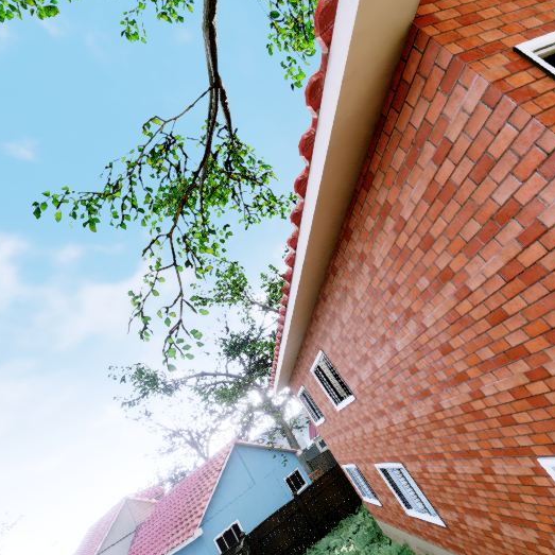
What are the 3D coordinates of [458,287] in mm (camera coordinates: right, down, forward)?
(1889, 105, 3402)

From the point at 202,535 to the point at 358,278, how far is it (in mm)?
19489

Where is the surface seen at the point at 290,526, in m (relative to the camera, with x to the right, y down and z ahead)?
(0.66, 12.18, 15.74)

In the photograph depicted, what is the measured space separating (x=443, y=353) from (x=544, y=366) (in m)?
1.26

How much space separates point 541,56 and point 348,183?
1941 millimetres

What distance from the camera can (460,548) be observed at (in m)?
6.24

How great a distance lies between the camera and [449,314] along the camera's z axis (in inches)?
146

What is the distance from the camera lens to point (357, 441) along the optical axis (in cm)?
906

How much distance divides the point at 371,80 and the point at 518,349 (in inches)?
110

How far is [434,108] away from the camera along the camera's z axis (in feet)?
9.29

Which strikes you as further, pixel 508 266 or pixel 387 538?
pixel 387 538

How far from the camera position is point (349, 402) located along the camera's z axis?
7996mm

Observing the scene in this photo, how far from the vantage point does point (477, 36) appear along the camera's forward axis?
8.78 feet

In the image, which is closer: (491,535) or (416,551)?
(491,535)

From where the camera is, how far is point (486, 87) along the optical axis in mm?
2406

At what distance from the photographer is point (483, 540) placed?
17.3 feet

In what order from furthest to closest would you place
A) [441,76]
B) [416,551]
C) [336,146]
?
[416,551]
[336,146]
[441,76]

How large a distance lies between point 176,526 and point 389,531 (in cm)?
1479

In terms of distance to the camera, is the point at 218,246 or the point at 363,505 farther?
the point at 363,505

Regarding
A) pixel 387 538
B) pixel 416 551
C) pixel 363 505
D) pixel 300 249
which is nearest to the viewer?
pixel 300 249

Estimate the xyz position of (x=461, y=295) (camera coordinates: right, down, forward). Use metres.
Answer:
(1.93, 0.19, 3.42)

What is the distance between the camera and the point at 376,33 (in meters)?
2.59

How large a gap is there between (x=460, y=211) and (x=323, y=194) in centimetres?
148
